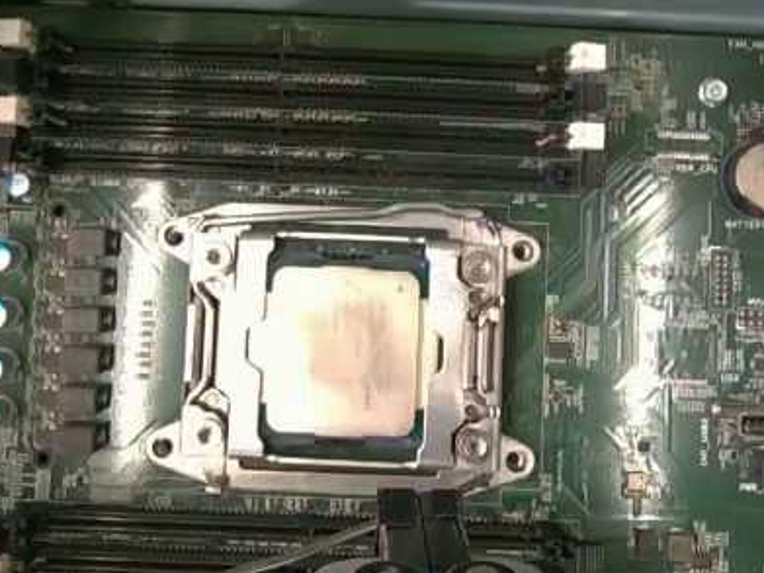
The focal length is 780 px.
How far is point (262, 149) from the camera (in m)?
0.210
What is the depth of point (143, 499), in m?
0.203
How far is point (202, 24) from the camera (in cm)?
21.2
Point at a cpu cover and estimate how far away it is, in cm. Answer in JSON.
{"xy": [485, 335], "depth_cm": 20.2}
